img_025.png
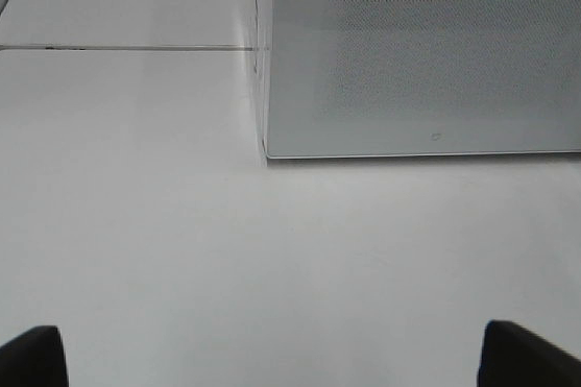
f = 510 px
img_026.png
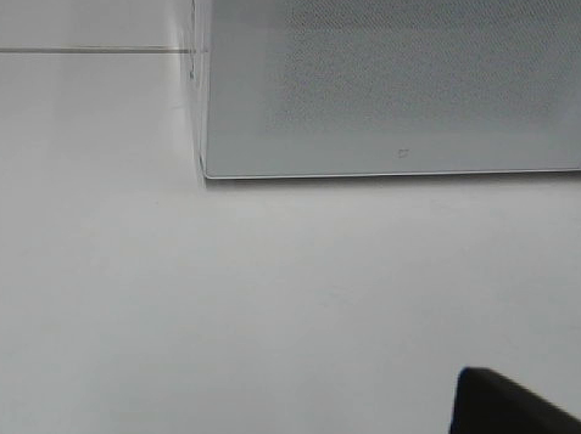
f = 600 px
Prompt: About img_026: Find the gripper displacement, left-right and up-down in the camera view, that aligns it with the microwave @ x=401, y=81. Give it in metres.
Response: I'd say 0.148 m to the right and 0.036 m up.

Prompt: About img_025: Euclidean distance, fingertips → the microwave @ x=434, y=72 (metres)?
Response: Approximately 0.405 m.

